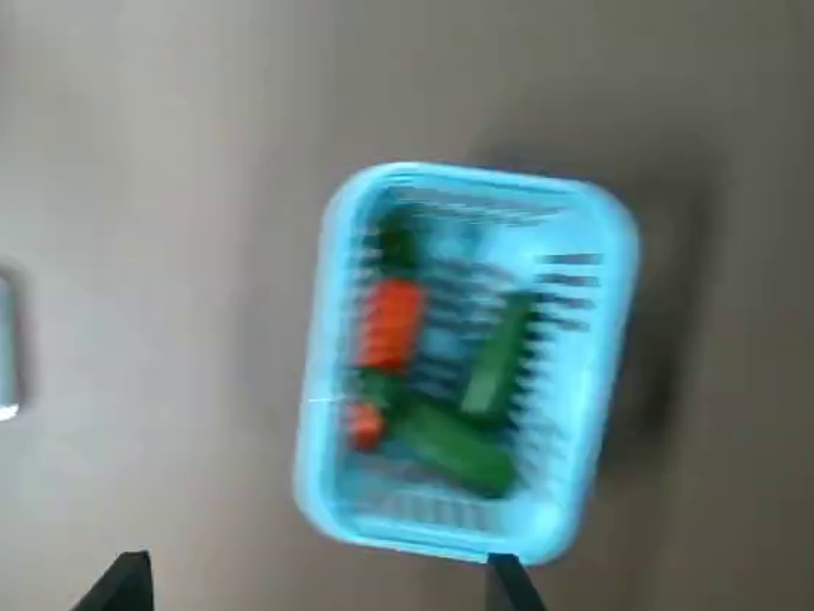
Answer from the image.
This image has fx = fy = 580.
**Question:** Along the gripper's forward direction, how far do the fingertips have left to the dark green cucumber-like vegetable seen at (x=482, y=404), in centimetres?
**Answer:** 35.4 centimetres.

**Question:** In which direction and by how much should the end effector translate sideways to align with the dark green cucumber-like vegetable seen at (x=482, y=404), in centimetres?
**Answer:** 12.0 centimetres right.

